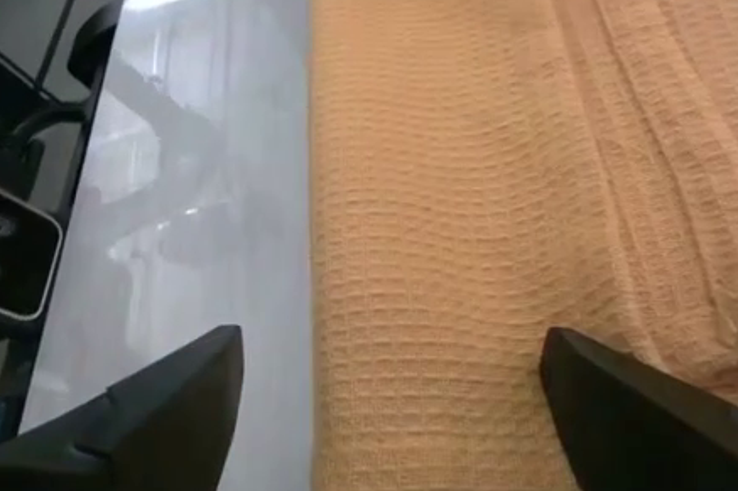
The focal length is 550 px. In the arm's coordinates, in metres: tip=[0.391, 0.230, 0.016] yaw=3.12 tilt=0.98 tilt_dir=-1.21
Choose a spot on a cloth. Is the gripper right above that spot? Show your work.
Cloth: pixel (600, 108)
Going straight down, the gripper lands at: (399, 346)
Gap right in the image ≈ 0.048 m
Gap up in the image ≈ 0.058 m
Image right, in the arm's axes = (cos(yaw), sin(yaw)) = (cos(3.12), sin(3.12)) = (-1.000, 0.022)
Image up, in the arm's axes = (-sin(yaw), cos(yaw)) = (-0.022, -1.000)
Move = gap right × image right + gap up × image up = 0.048 × (-1.000, 0.022) + 0.058 × (-0.022, -1.000) = (-0.049, -0.057) m
New position = tip + move = (0.391, 0.230) + (-0.049, -0.057) = (0.342, 0.173) m
Distance to move = √((-0.049)² + (-0.057)²) = 0.075 m
Lined up (within 0.02 m)? 0.075 ≥ 0.02, so no
